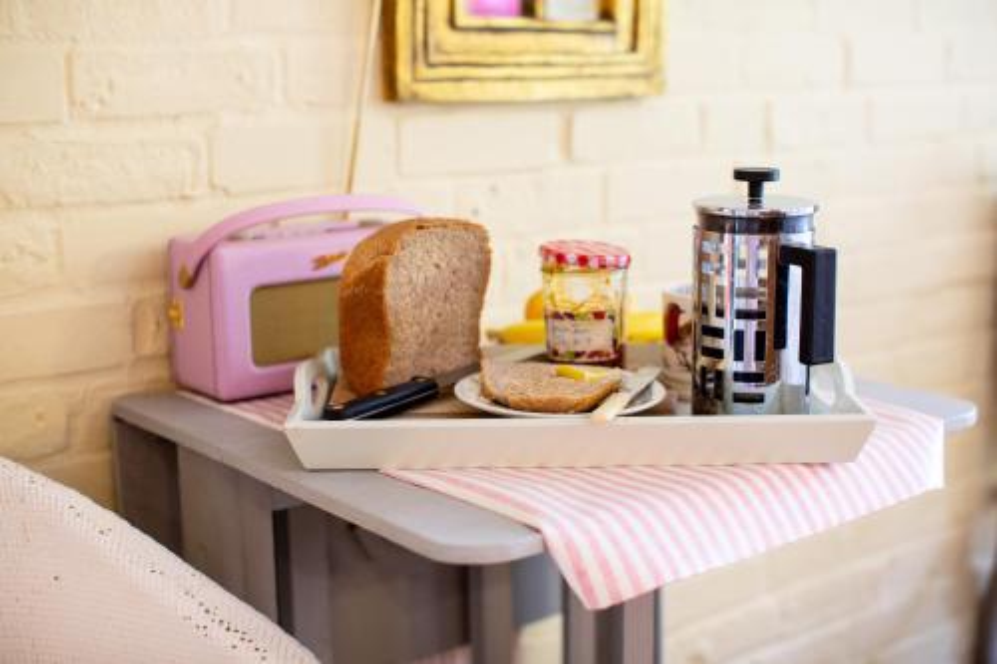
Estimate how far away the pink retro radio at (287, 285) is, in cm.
131.6
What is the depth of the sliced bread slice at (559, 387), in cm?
111.9
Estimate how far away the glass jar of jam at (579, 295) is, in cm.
124.2
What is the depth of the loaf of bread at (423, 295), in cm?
121.2
